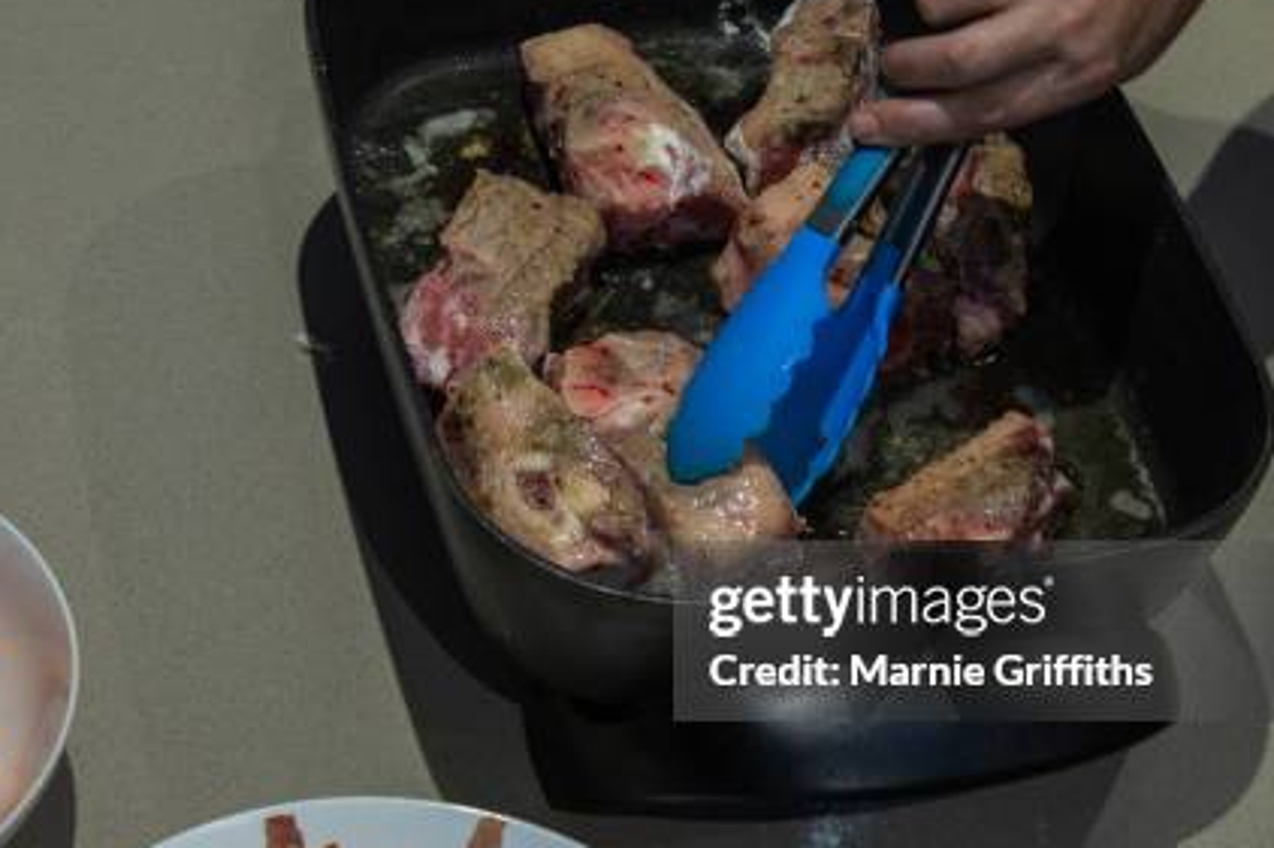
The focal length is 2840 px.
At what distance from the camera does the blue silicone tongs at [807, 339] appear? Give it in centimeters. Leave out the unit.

96.8

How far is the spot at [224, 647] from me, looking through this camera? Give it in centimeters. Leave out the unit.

98.7

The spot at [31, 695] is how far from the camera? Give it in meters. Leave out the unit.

0.925

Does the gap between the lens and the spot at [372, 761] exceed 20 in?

yep

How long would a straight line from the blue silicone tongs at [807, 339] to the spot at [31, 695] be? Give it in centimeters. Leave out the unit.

28.6

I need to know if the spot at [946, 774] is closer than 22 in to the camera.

nope

